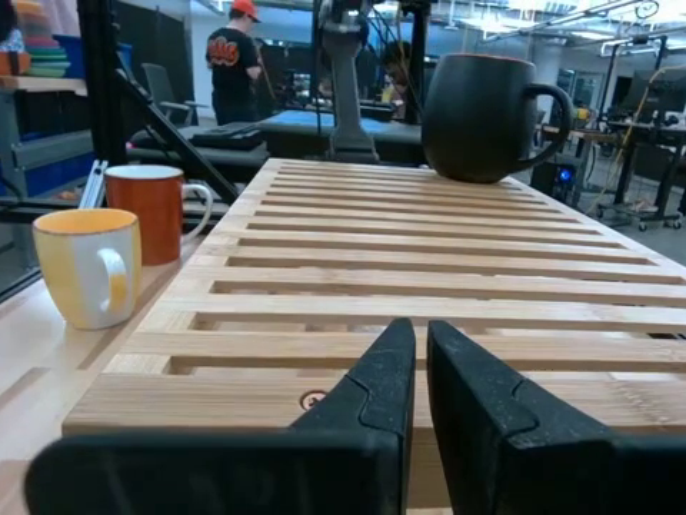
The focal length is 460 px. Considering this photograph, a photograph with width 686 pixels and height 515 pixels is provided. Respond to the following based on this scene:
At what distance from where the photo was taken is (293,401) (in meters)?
0.117

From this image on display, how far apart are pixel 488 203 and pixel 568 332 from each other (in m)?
0.214

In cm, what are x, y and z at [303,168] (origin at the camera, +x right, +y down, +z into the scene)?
(-3.7, -8.5, 44.6)

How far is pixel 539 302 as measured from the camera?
0.634ft

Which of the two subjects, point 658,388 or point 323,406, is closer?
point 323,406

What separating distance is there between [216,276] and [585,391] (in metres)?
0.144

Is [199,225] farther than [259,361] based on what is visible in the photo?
Yes

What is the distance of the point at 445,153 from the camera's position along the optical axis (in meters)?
0.427

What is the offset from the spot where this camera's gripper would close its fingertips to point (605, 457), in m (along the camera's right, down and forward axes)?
(0.005, -0.001, -0.068)

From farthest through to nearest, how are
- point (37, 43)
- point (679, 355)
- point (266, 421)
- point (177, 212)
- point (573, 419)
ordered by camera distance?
point (37, 43) → point (177, 212) → point (679, 355) → point (266, 421) → point (573, 419)

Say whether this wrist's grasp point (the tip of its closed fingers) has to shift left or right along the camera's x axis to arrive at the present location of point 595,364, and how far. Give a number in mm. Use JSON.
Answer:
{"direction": "right", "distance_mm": 64}

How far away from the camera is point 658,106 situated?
404.6 cm

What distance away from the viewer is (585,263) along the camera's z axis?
0.801ft

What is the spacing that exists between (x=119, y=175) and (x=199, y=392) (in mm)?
551

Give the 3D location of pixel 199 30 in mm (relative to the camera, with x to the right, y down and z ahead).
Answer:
(-1323, -2100, 4378)

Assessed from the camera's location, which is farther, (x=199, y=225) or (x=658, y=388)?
(x=199, y=225)

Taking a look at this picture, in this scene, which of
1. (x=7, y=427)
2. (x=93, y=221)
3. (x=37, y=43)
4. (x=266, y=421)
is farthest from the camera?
(x=37, y=43)

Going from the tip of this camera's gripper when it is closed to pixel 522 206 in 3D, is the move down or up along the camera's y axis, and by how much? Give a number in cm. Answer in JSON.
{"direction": "up", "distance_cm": 6.0}

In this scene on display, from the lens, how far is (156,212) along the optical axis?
0.609 m

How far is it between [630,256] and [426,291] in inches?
5.72

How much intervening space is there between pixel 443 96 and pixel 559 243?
0.653ft

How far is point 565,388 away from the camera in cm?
12.8

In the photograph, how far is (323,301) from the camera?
0.185 m

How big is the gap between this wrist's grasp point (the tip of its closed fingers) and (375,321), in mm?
66

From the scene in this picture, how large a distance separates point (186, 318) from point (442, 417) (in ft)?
0.345

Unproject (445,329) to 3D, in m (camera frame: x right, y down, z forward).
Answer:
(0.022, 0.015, 0.097)

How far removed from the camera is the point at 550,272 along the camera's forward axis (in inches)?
8.97
